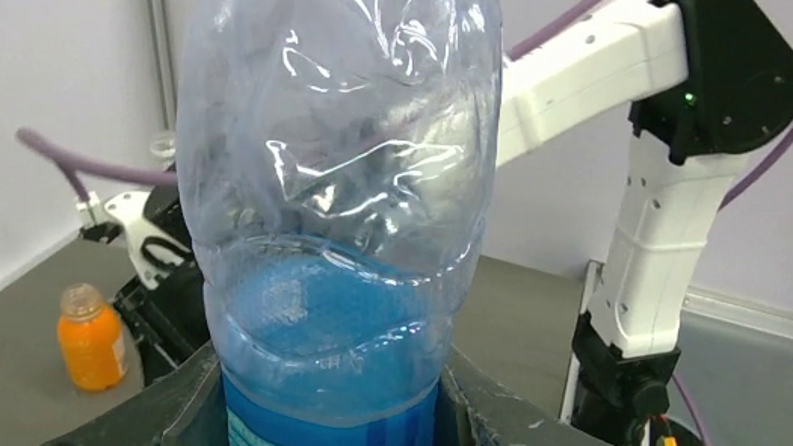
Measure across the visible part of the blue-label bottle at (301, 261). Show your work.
Real span ≈ 4.8 cm
Opposite edges: (198, 261), (476, 261)
Span in pixels = 476 − 198 = 278 px
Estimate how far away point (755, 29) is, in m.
0.327
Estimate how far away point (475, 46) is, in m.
0.090
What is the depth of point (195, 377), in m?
0.106
